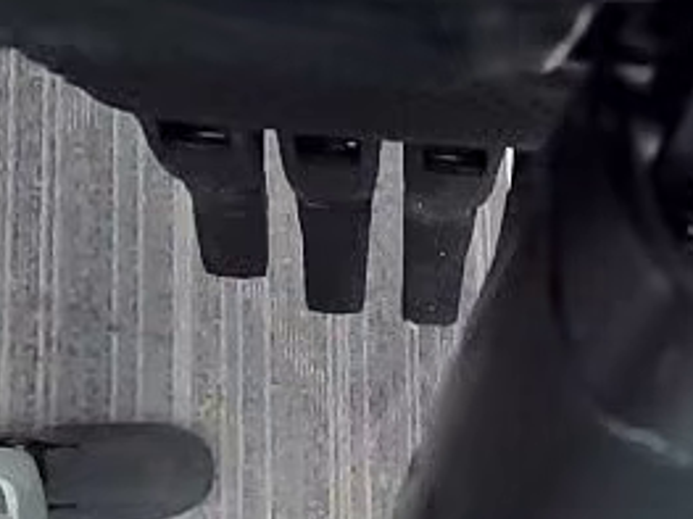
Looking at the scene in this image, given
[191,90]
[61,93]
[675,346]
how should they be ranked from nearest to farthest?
[675,346] < [191,90] < [61,93]

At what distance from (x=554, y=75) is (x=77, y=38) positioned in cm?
3.6

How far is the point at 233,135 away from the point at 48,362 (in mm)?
520

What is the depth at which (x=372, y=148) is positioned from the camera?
11.8 centimetres

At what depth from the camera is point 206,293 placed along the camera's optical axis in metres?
0.631

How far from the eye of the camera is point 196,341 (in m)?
0.621

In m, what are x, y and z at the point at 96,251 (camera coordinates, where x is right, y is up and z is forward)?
(-0.177, 0.003, 0.613)

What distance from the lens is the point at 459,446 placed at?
0.063 meters

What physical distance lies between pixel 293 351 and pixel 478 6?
598mm

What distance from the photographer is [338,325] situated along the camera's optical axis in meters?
0.660

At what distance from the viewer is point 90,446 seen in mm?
573

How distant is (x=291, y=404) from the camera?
63.3 cm

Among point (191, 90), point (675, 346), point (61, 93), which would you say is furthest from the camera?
point (61, 93)

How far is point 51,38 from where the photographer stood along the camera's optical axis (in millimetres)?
63

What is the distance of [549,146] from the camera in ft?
0.196

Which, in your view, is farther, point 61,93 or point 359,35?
point 61,93

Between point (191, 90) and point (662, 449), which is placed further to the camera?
point (191, 90)

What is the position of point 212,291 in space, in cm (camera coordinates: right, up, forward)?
(-10.1, -2.6, 63.3)

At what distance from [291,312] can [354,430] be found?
10.8 centimetres

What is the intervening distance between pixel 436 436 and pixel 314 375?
0.582 m

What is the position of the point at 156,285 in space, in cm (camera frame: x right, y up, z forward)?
(-13.8, -2.1, 62.1)

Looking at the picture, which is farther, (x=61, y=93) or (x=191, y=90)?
(x=61, y=93)
